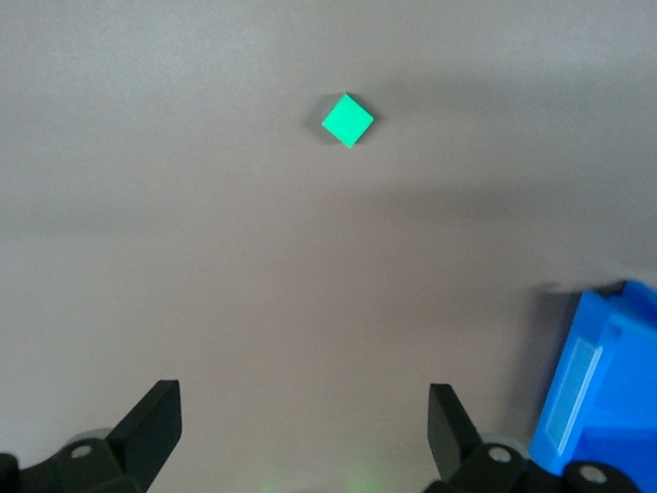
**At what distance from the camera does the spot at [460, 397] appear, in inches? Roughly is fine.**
20 inches

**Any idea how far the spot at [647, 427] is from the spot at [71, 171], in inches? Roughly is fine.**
29 inches

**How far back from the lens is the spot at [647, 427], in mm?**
529 millimeters

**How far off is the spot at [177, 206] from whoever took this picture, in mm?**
421 millimeters

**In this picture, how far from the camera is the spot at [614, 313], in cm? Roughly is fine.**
42 centimeters

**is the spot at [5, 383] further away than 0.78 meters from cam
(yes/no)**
no

